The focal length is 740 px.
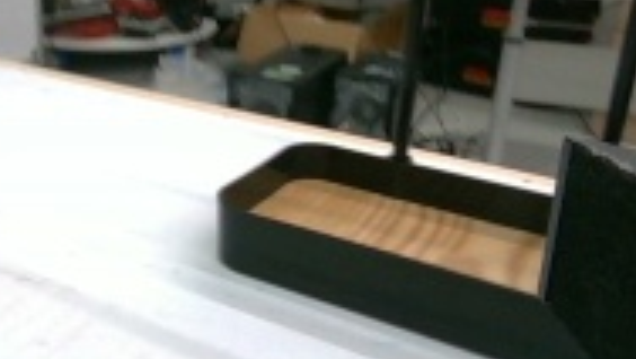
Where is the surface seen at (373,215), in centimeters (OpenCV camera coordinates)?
(2.5, 1.7, 37.2)

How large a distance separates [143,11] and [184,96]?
1.715ft

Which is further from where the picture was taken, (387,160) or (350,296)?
(387,160)

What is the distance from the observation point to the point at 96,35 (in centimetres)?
281.4

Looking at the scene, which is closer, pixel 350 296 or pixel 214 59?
pixel 350 296

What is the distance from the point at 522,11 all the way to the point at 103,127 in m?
1.468

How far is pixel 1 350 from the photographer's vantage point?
0.836ft

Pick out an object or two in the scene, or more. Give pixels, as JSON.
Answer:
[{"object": "tray", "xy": [407, 238]}]

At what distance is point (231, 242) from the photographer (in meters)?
0.319

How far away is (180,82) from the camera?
268.1 cm

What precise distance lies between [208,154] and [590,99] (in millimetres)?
1611

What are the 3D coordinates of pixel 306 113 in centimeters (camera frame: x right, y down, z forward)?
(-3.4, -15.8, 177.1)

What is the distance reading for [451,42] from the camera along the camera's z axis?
9.285 ft

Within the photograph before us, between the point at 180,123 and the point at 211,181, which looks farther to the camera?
the point at 180,123

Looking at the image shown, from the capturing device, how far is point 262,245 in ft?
1.028

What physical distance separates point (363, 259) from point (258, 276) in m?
0.050

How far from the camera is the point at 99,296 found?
0.294 m

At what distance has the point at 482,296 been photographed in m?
0.281
